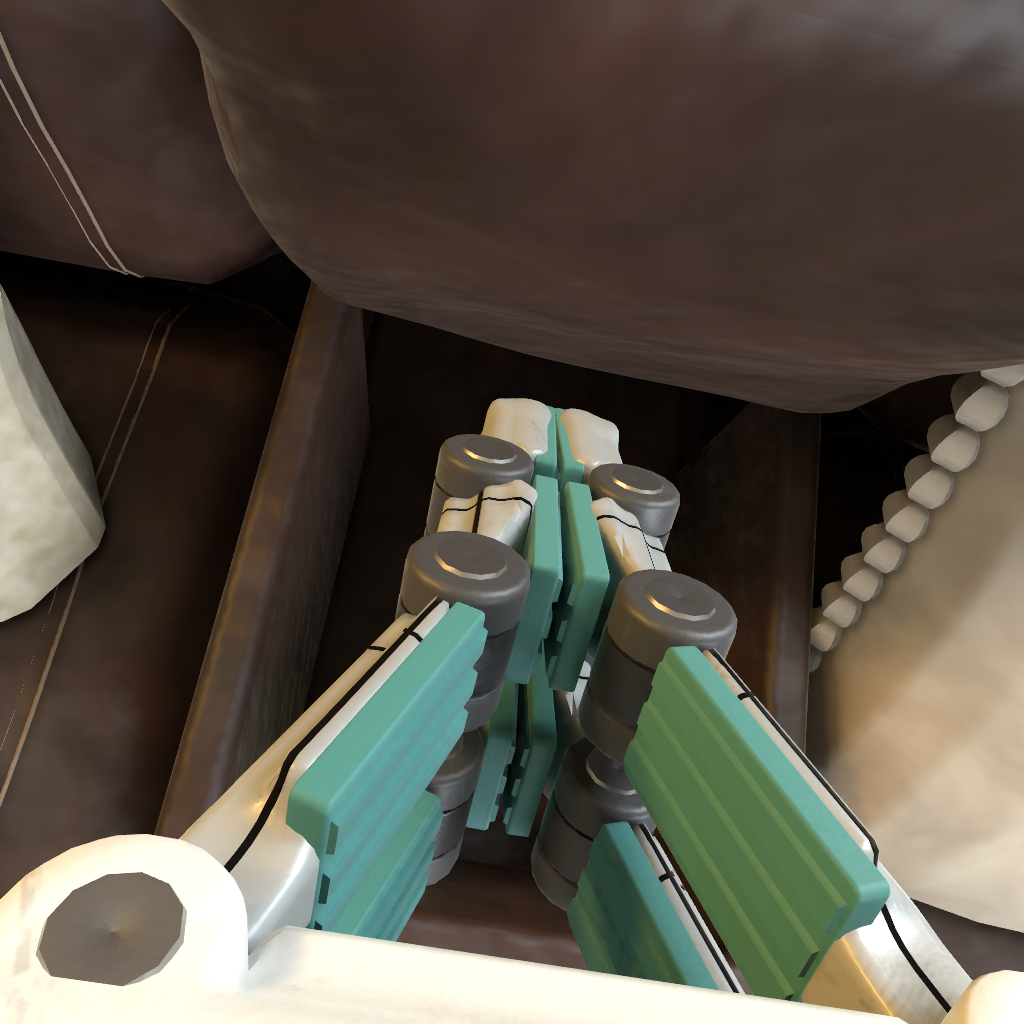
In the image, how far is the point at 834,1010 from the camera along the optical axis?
0.185ft

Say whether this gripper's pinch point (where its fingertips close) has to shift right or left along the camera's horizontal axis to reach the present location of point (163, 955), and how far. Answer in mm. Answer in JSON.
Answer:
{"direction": "left", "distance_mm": 23}

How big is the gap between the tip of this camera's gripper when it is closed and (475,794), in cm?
4.7

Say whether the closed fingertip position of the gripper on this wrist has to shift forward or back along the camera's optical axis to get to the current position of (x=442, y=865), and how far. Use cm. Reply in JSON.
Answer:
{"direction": "back", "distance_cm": 4.0}

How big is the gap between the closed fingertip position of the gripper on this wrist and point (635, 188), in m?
0.085

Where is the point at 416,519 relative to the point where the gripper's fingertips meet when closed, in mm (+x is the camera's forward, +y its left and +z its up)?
(480, 78, 2)

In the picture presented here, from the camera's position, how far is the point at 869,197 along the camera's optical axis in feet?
0.552

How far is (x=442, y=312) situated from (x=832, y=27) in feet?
0.776

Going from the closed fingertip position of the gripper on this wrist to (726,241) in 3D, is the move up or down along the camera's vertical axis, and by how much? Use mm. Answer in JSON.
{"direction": "up", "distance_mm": 73}

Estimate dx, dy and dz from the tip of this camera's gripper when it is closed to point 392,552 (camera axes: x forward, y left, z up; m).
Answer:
(0.469, 0.096, -0.023)

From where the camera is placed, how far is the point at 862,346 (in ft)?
0.800

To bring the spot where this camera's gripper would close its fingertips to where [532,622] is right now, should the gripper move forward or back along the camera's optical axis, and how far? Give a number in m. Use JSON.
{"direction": "back", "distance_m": 0.047}

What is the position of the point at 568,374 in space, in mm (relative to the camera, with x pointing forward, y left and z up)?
(684, -48, 118)

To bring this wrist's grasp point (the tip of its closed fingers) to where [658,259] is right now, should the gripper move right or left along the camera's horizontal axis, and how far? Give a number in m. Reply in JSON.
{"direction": "right", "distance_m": 0.034}

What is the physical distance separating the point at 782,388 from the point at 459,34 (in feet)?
0.821

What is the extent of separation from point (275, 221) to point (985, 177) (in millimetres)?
202

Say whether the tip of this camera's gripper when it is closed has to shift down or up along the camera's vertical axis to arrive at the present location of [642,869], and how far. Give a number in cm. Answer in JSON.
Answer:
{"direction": "down", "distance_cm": 3.5}

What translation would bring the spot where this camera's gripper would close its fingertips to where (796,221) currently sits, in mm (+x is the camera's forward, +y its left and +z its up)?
(31, -61, 73)

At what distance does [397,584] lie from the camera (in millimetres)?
611

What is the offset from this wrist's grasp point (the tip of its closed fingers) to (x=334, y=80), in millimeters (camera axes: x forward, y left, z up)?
(7, 38, 92)
